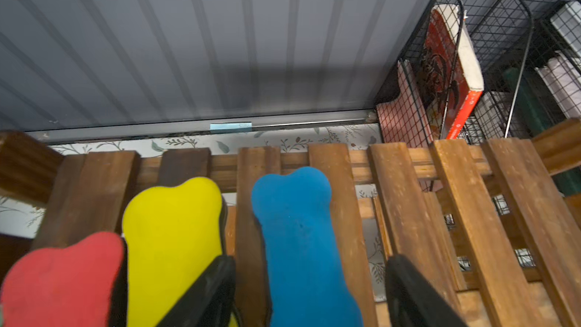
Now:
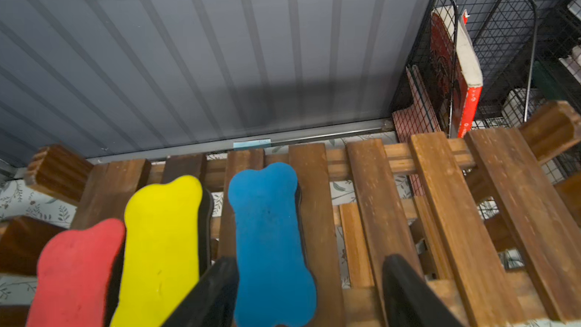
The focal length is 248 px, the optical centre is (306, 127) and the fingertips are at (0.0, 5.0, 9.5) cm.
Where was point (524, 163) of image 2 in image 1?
[538, 175]
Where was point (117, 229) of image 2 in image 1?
[114, 245]
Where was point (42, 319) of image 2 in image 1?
out of view
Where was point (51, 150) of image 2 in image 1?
[9, 138]
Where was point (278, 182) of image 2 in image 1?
[310, 190]
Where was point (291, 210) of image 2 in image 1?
[326, 223]
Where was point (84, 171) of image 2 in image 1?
[52, 164]
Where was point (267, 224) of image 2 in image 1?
[300, 240]
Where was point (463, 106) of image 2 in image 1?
[460, 108]
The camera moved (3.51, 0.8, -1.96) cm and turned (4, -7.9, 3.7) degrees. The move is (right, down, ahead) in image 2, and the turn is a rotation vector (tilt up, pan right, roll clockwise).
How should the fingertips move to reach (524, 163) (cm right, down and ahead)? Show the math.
In image 1: (538, 175)
Lens distortion: small
Without the rotation = (538, 175) rotated by (-4, 7.9, -3.7) degrees = (621, 184)
Parallax in x = 621 - 524 = 97 px
Pixels from centre = 621 - 306 = 315 px
Depth = (focal length * move right - pixels from centre * move ahead) / parallax = (248 * 3.51 - 315 * (-1.96)) / 97 = (870.48 - (-617.4)) / 97 = 1487.88 / 97 = 15.3 cm
Right of the camera ~ 13.6 cm
Down from the camera ~ 2.1 cm
Offset = (right, down, depth) - fingertips = (13.6, 2.1, 15.3) - (0.0, 5.0, 9.5) = (13.6, -2.9, 5.8) cm
If I closed now, would that point be between the fingertips? no
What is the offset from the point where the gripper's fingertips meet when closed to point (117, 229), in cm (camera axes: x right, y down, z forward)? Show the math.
In image 1: (114, 245)
Lens distortion: small
Without the rotation = (114, 245) rotated by (-4, 7.9, -3.7) degrees = (166, 266)
Parallax in x = 166 - 117 = 49 px
Pixels from centre = 166 - 306 = -140 px
Depth = (focal length * move right - pixels from centre * move ahead) / parallax = (248 * 3.51 - (-140) * (-1.96)) / 49 = (870.48 - 274.4) / 49 = 596.08 / 49 = 12.2 cm
Right of the camera ~ -9.3 cm
Down from the camera ~ 4.7 cm
Offset = (right, down, depth) - fingertips = (-9.3, 4.7, 12.2) - (0.0, 5.0, 9.5) = (-9.3, -0.3, 2.7) cm
If I closed now, would that point be between the fingertips? no
